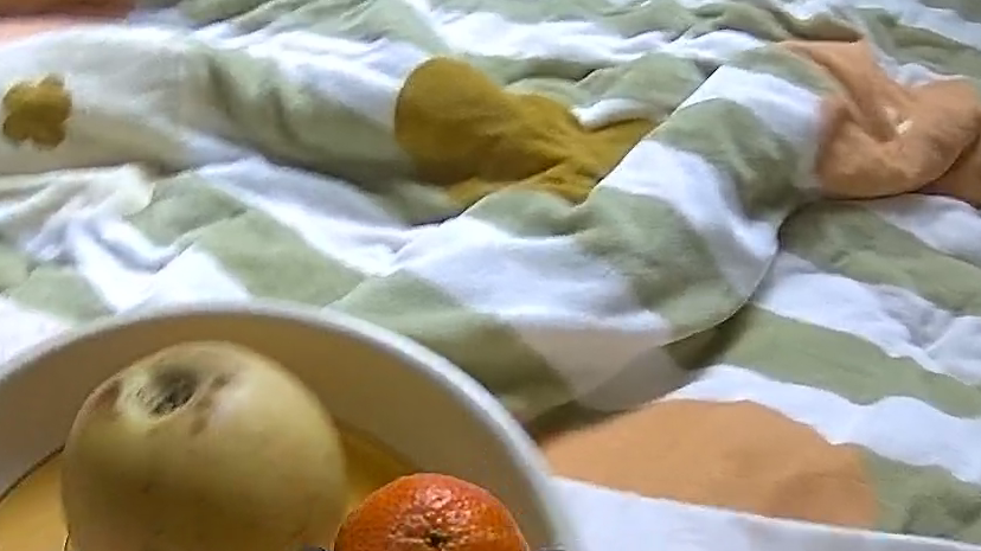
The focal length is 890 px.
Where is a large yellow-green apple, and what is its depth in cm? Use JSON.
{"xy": [199, 469], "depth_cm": 18.0}
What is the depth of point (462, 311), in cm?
44.5
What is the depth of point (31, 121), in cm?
61.0
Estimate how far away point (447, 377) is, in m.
0.227
